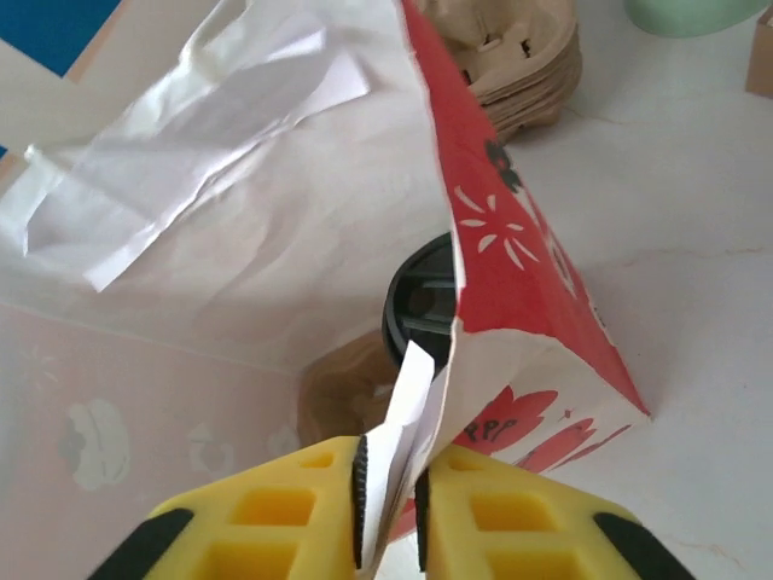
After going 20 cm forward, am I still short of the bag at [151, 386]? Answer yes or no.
no
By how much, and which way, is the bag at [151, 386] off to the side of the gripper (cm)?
left by 11.7
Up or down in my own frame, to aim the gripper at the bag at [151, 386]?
down
